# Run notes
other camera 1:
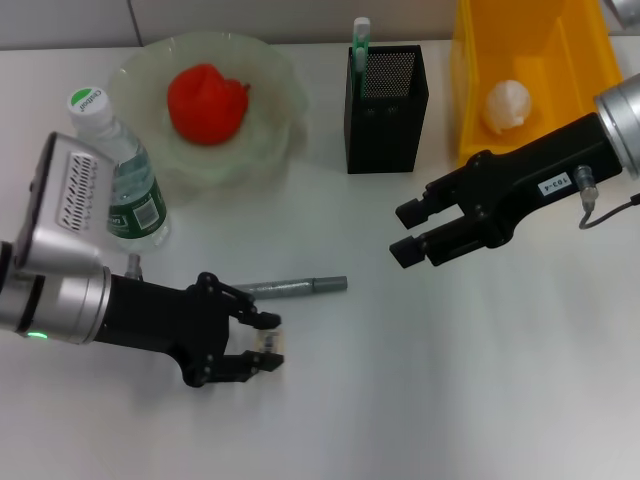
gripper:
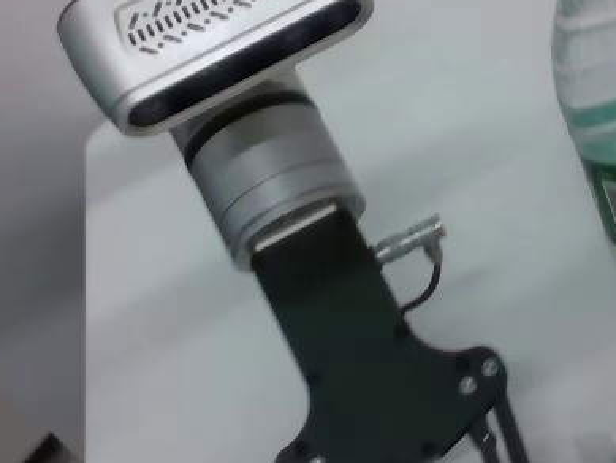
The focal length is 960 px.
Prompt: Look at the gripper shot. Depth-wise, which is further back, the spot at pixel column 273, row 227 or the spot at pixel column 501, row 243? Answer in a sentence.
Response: Comparing how far the spot at pixel column 273, row 227 and the spot at pixel column 501, row 243 are from the camera, the farther is the spot at pixel column 501, row 243.

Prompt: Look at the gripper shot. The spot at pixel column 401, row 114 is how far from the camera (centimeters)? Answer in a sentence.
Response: The camera sees the spot at pixel column 401, row 114 at a depth of 62.6 cm.

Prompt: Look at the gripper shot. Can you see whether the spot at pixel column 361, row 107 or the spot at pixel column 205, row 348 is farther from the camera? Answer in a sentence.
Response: Ranking the spot at pixel column 361, row 107 and the spot at pixel column 205, row 348 by depth, the farther comes out as the spot at pixel column 361, row 107.

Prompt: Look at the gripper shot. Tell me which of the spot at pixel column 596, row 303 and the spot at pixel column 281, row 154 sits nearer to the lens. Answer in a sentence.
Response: When the spot at pixel column 596, row 303 and the spot at pixel column 281, row 154 are compared by distance to the camera, the closer is the spot at pixel column 281, row 154.

